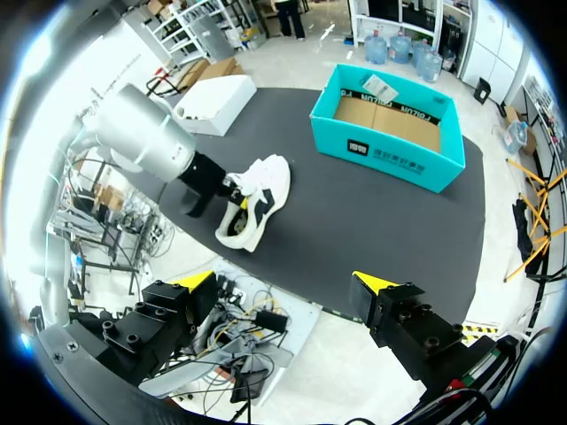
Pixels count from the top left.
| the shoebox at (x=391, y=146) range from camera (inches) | 14 |
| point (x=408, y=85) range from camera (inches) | 16 |
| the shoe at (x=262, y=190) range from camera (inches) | 19 |
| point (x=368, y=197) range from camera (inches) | 19 |
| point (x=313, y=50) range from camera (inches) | 80 |
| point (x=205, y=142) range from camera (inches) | 28 |
